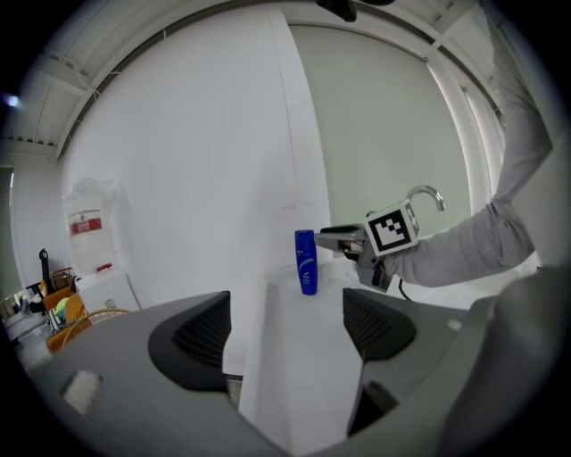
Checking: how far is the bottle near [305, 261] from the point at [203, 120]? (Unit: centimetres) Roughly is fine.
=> 60 centimetres
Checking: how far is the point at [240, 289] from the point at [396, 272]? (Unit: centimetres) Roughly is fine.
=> 47 centimetres
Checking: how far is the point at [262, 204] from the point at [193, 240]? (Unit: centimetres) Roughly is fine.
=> 29 centimetres
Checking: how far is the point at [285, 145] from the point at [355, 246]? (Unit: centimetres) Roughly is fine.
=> 36 centimetres
